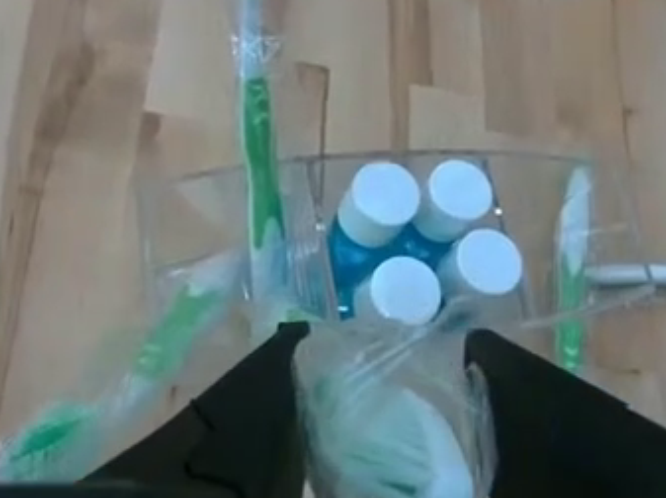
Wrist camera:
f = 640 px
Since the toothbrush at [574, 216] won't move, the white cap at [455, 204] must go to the right in the image to meet it.
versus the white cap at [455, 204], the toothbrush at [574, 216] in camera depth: farther
